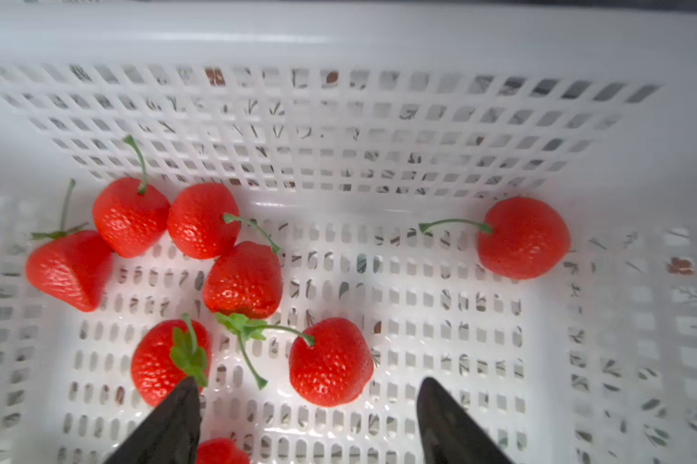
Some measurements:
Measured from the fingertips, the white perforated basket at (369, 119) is nine centimetres away.
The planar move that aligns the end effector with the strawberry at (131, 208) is nine centimetres to the left and two centimetres up.
